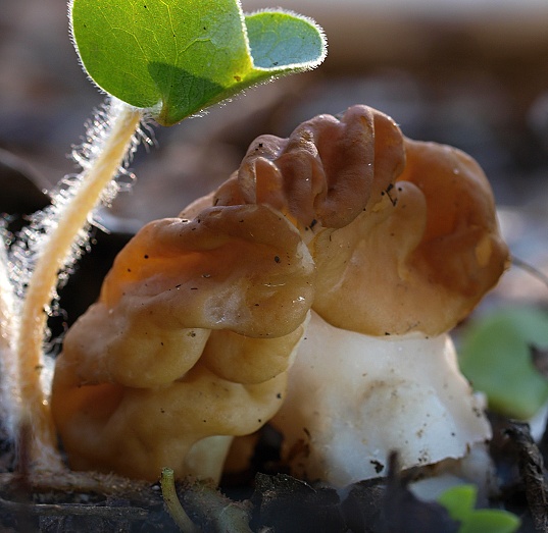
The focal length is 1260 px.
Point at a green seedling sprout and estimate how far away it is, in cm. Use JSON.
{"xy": [175, 502], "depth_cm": 19.8}
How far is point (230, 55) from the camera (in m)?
0.197
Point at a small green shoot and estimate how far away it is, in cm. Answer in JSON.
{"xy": [476, 516], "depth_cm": 20.3}
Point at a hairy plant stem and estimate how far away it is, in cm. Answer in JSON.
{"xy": [49, 284], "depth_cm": 22.6}
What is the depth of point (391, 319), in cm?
22.4
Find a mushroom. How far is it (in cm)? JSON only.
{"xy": [379, 289], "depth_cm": 22.3}
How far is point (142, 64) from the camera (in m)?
0.201
